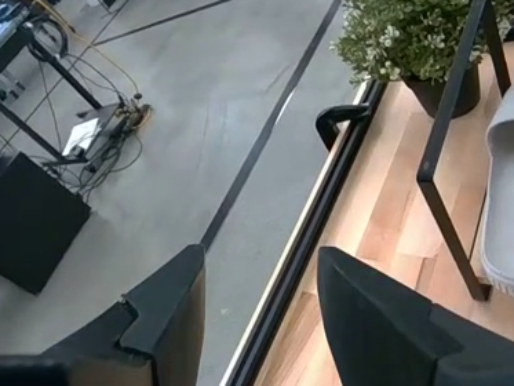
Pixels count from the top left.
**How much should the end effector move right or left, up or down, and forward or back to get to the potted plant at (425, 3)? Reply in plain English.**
7.0 inches to the right, 2.9 inches up and 13.9 inches forward in the gripper frame.

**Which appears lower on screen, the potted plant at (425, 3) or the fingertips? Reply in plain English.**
The fingertips are lower in the image.

